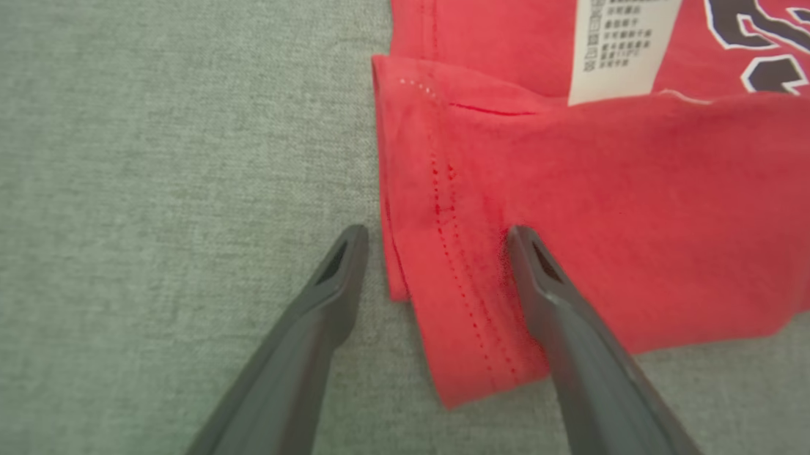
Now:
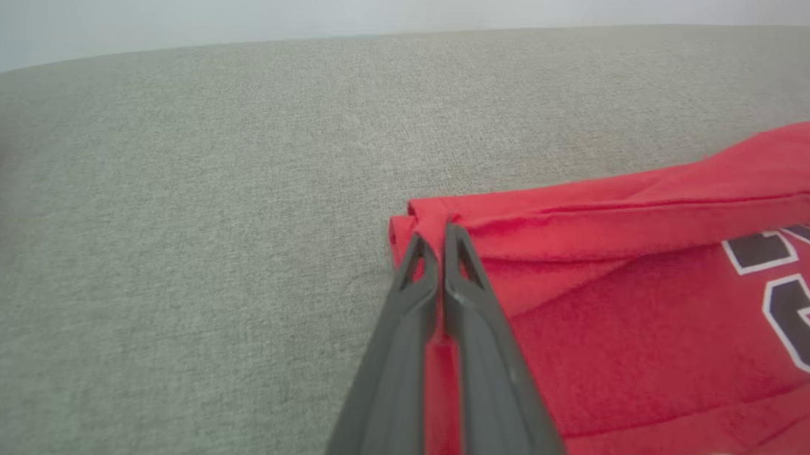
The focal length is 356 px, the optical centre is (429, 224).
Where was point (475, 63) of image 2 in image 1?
out of view
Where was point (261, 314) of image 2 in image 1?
[231, 49]
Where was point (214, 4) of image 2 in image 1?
out of view
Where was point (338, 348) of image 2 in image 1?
[308, 98]
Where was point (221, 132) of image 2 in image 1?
out of view
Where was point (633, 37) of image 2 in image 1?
out of view
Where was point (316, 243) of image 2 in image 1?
[308, 0]
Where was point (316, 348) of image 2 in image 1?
[284, 93]
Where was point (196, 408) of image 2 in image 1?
[142, 117]
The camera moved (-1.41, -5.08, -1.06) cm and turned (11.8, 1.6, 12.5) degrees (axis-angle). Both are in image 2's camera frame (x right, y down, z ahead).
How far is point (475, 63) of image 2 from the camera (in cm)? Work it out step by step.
Same point in image 1: out of view, so can't triangulate
Estimated depth ≈ 26.7 cm
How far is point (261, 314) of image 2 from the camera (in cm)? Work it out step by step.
Same point in image 1: (231, 49)
Lens distortion: small
With the camera's turn undone = (231, 49) rotated by (-11.8, -1.6, -12.5) degrees = (207, 175)
Disparity in y = 175 - 314 = -139 px
Pixels from centre = 175 - 224 = -49 px
Depth = (focal length · move down - pixels from centre · move ahead) / disparity = (356 · (-5.08) - (-49) · (-1.06)) / (-139) = (-1808.48 - 51.94) / (-139) = -1860.42 / (-139) = 13.4 cm
